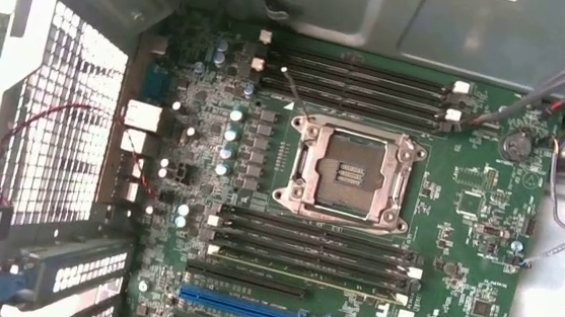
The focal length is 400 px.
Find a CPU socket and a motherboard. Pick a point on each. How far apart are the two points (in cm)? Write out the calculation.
CPU socket: at (353, 167), depth ≈ 29.7 cm
Motherboard: at (324, 189), depth ≈ 29.7 cm
Difference across the image ≈ 2.7 cm
Depth difference = 29.7 - 29.7 = 0.0 cm
Straight-line distance = sqrt(difference across the image^2 + depth difference^2) = sqrt(2.7^2 + 0.0^2) = 2.7 cm
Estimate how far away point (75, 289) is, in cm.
23.2
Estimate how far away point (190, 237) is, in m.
0.30
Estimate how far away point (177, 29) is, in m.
0.30
